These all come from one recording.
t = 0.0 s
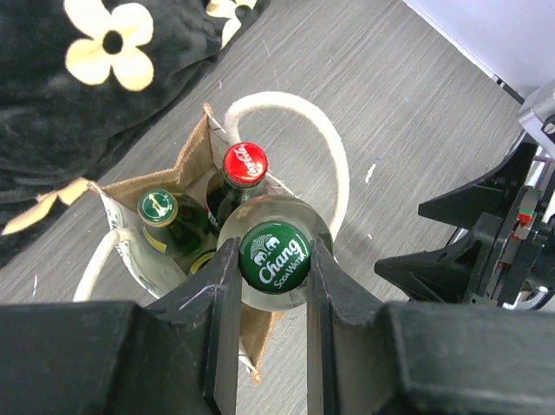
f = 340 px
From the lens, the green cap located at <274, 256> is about 0.12 meters away.
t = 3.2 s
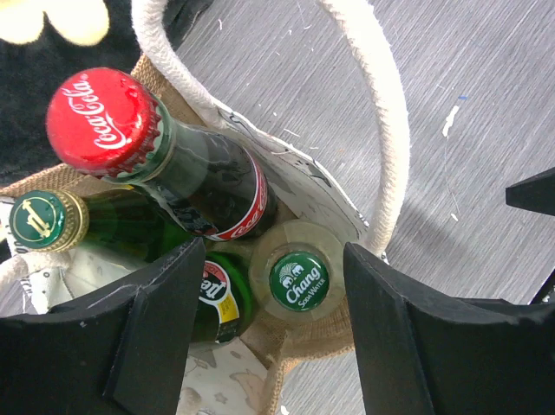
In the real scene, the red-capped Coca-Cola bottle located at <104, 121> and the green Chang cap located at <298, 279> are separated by 0.10 meters, point to point.
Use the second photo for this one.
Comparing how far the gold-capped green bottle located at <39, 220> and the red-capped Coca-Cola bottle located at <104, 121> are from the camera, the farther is the gold-capped green bottle.
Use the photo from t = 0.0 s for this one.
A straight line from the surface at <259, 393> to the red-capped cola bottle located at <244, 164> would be 0.33 meters long.
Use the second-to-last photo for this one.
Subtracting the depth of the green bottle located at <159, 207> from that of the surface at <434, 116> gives 0.28 meters.
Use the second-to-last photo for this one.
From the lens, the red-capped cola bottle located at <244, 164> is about 0.21 meters away.
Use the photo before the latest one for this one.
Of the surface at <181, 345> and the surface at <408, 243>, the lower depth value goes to the surface at <181, 345>.
